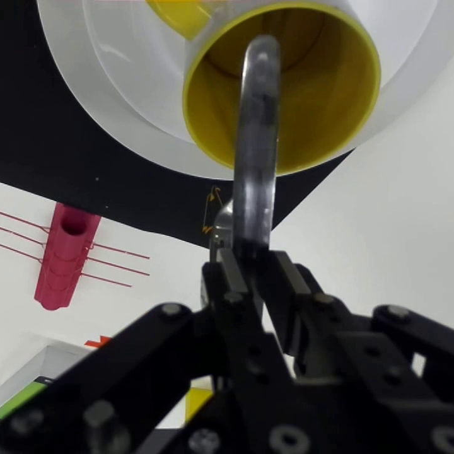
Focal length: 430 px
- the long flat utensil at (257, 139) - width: 1.5 centimeters
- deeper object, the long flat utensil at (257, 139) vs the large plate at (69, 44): the large plate
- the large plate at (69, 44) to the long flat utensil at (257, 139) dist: 16.1 centimeters
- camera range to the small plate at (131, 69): 27.2 centimeters
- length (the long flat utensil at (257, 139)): 7.6 centimeters
